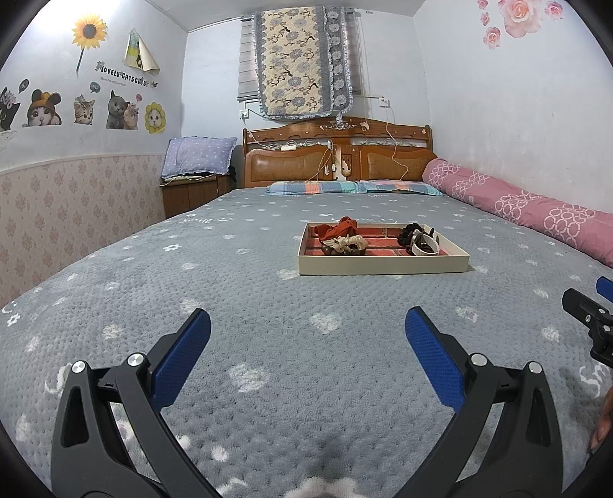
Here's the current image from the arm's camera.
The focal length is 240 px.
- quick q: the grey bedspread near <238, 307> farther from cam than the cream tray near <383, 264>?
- no
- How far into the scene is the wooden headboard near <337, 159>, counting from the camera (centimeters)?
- 196 centimeters
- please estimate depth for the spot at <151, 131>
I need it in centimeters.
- 158 centimeters
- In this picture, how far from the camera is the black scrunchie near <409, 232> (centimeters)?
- 51 centimeters
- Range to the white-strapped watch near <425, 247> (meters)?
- 0.47 meters
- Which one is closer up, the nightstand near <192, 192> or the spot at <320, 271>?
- the spot at <320, 271>
